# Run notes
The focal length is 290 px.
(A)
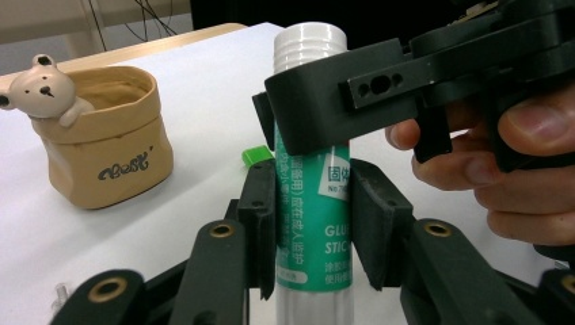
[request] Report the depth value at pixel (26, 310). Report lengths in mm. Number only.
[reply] 158
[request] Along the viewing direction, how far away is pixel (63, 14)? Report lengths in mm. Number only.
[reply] 1332
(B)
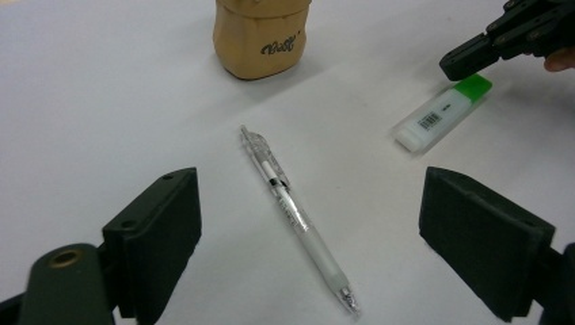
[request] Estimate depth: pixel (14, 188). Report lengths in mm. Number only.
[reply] 185
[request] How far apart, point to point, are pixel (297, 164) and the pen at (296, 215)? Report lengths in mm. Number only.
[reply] 46
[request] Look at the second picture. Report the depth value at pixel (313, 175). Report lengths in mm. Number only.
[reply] 215
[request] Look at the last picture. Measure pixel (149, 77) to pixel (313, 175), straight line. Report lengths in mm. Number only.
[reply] 167
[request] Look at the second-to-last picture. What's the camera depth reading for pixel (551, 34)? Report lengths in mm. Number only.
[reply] 76
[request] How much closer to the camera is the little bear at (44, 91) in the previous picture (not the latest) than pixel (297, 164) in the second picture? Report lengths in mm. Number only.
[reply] 72
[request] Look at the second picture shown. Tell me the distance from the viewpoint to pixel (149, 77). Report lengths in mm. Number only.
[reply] 254
